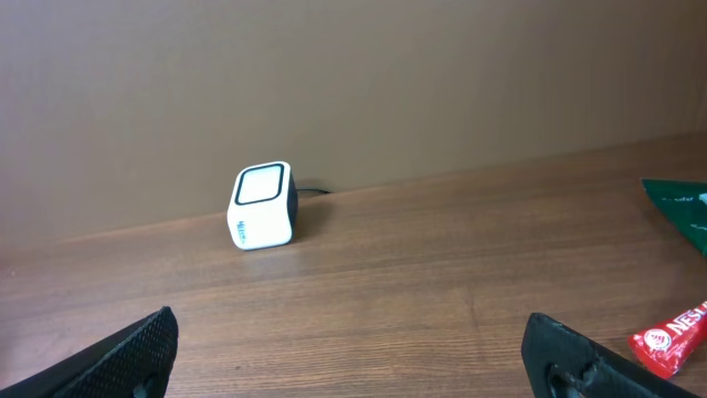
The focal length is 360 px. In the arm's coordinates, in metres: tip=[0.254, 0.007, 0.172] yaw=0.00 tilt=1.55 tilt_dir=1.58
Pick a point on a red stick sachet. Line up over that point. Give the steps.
Red stick sachet: pixel (661, 344)
Going straight down, the gripper lands: below the image
Offset right in the image ~ 0.194 m
Offset up in the image ~ 0.119 m
Image right, in the arm's axes = (cos(yaw), sin(yaw)) = (cos(0.00), sin(0.00)) = (1.000, 0.000)
Image up, in the arm's axes = (-sin(yaw), cos(yaw)) = (0.000, 1.000)
Move = offset right * image right + offset up * image up = 0.194 * (1.000, 0.000) + 0.119 * (0.000, 1.000) = (0.194, 0.119) m
Goal = tip + move = (0.254, 0.007) + (0.194, 0.119) = (0.448, 0.126) m
Length of the move = sqrt(0.194**2 + 0.119**2) = 0.228 m
Lined up before the move (within 0.02 m)? 0.228 >= 0.02, so no
